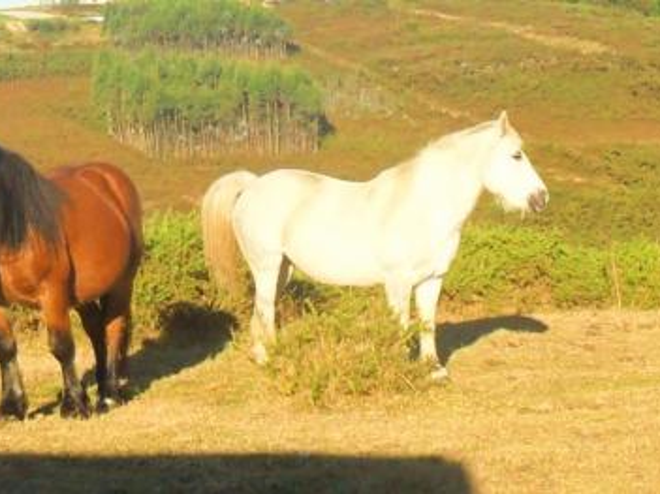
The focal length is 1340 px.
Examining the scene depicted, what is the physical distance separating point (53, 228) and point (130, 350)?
13.0 ft

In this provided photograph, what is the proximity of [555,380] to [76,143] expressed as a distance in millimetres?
69597

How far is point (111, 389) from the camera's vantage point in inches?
360

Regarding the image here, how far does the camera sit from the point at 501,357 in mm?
11133

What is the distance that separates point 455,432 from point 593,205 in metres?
52.6

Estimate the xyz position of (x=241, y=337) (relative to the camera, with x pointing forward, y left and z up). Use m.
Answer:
(11.16, 0.74, -0.75)

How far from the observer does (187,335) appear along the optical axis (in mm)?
12616

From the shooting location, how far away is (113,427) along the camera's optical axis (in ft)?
27.0

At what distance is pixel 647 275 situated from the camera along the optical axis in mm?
15150

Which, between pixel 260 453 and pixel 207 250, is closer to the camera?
pixel 260 453

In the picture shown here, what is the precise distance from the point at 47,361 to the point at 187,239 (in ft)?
8.56

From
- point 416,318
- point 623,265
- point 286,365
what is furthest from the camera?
point 623,265

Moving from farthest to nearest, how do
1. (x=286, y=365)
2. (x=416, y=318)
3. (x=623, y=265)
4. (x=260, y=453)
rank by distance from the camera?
(x=623, y=265)
(x=416, y=318)
(x=286, y=365)
(x=260, y=453)

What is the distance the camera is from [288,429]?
802 centimetres

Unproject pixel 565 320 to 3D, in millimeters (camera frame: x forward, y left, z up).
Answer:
(13746, -2367, -741)

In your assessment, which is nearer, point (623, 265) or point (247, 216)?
point (247, 216)

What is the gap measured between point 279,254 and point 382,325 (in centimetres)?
145

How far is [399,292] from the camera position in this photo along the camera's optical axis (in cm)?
950

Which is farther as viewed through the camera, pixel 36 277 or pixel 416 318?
pixel 416 318

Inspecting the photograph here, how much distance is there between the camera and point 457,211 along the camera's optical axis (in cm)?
952

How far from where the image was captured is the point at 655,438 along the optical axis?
735 centimetres

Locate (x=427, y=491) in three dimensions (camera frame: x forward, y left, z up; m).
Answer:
(6.45, -0.47, -1.17)

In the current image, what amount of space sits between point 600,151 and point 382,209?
67.6 metres
